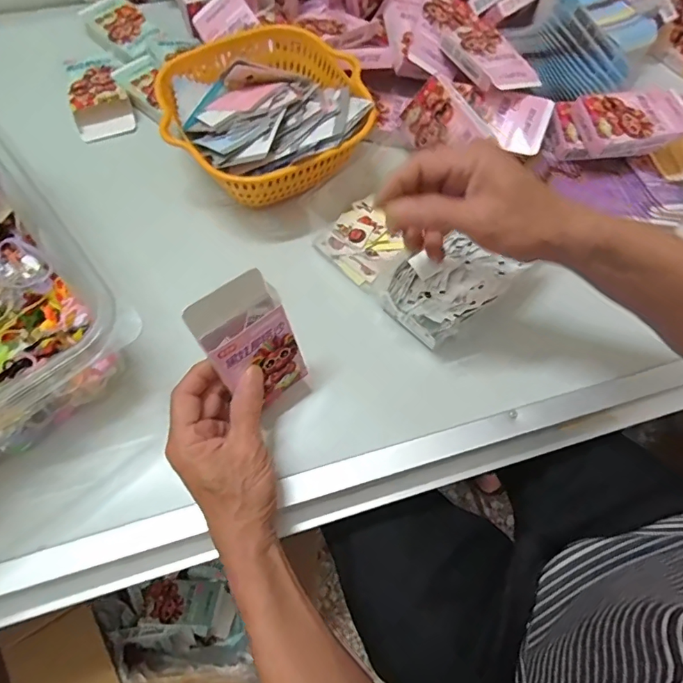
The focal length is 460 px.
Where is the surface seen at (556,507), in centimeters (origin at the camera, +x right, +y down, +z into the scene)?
(22.6, 17.5, 48.8)

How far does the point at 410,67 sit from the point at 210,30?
25.0 centimetres

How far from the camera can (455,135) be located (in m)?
0.512

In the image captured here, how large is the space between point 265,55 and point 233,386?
41.7 centimetres

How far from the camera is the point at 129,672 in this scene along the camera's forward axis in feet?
2.190

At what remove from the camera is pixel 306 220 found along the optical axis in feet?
1.676

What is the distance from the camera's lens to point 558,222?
30.8 cm

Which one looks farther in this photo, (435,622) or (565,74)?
(565,74)

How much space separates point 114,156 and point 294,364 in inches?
14.47

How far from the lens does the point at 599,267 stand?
0.333 metres

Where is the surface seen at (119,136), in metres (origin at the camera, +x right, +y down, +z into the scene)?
(-0.270, -0.249, 0.563)

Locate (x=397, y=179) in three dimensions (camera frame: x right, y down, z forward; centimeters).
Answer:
(4.0, -11.6, 33.2)

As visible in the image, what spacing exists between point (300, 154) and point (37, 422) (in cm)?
33.5

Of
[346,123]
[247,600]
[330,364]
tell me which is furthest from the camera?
[330,364]

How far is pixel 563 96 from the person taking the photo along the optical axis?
0.565 metres

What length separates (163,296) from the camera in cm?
47.5

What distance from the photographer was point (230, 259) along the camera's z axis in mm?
499

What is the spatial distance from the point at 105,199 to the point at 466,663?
611mm

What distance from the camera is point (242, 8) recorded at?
0.555m

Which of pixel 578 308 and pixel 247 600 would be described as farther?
pixel 578 308

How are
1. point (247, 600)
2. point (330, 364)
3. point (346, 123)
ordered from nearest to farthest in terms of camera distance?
point (247, 600)
point (346, 123)
point (330, 364)

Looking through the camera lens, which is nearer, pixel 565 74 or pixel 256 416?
pixel 256 416

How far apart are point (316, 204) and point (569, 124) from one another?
296mm
